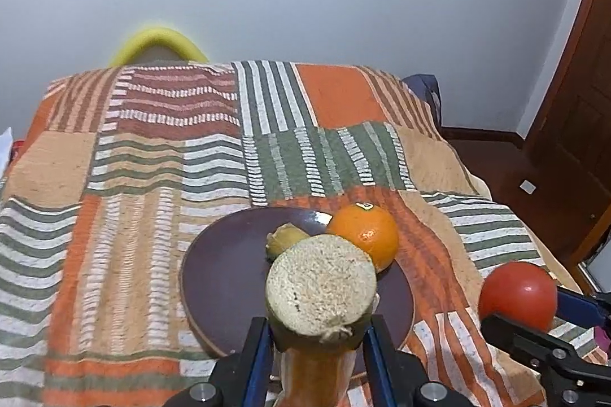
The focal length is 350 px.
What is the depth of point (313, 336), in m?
0.10
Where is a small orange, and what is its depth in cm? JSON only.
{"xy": [364, 224], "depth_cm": 29.4}
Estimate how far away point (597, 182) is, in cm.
146.8
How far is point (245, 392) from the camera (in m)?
0.08
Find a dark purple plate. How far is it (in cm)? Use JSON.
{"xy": [223, 267], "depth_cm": 28.2}
